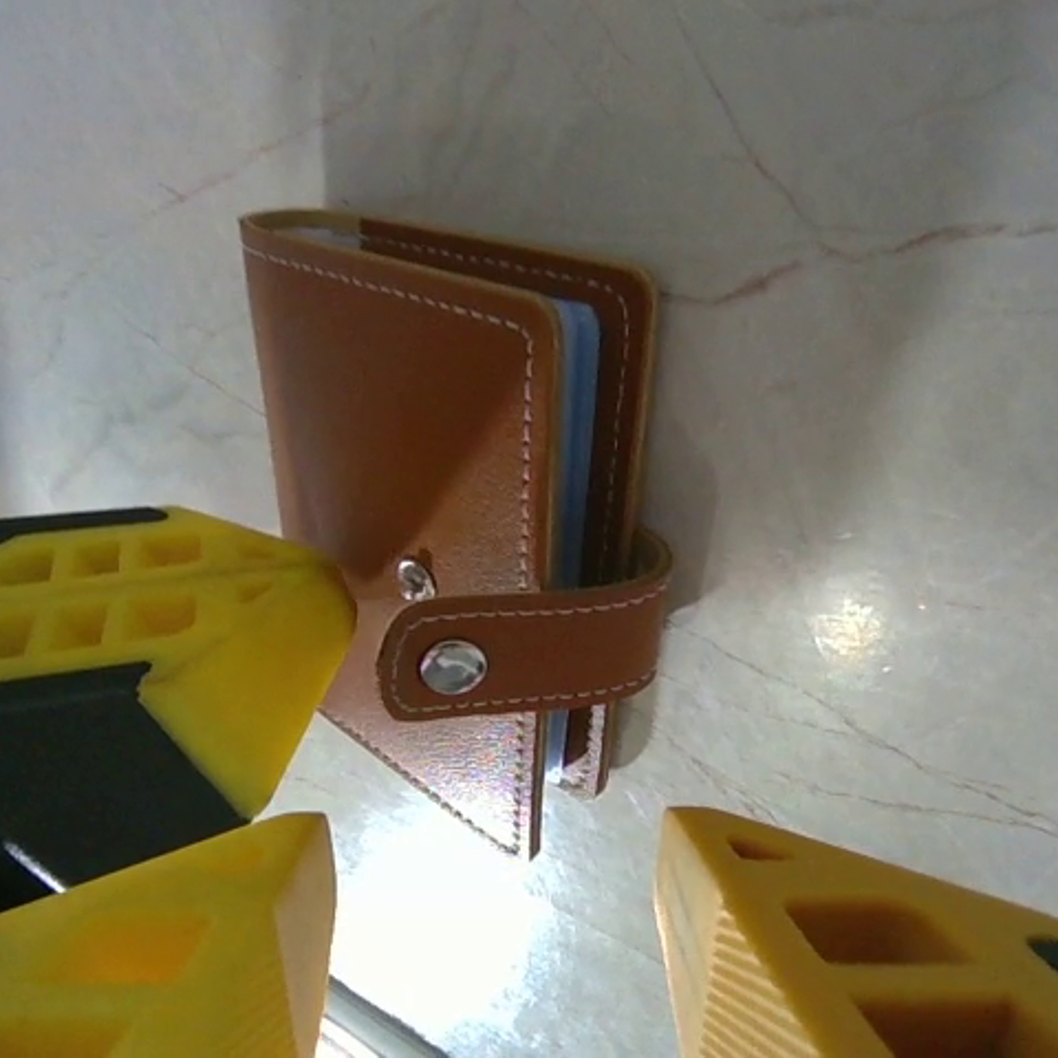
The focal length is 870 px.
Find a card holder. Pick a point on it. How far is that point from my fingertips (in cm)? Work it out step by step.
Where the fingertips would meet: at (493, 858), depth ~ 9.3 cm
Card holder: at (408, 342), depth ~ 12.5 cm
Ahead = object depth - fingertip depth = 12.5 - 9.3 = 3.2 cm
Right of the fingertips ~ -1.2 cm
Down from the fingertips ~ -6.2 cm
Distance = sqrt(ahead**2 + right**2 + down**2) = sqrt(3.2**2 + (-1.2)**2 + (-6.2)**2) = 7.1 cm
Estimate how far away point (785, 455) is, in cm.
12.2
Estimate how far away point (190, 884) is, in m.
0.07
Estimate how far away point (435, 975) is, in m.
0.25
